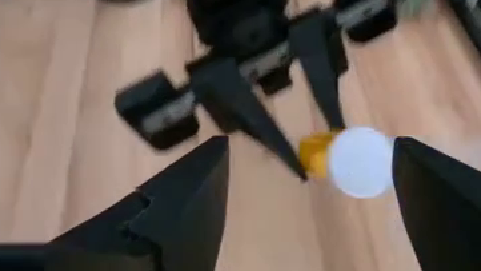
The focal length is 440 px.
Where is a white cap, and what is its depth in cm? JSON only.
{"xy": [363, 147], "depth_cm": 15.7}
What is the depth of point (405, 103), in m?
0.54
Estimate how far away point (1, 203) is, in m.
0.43
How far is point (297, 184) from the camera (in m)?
0.46
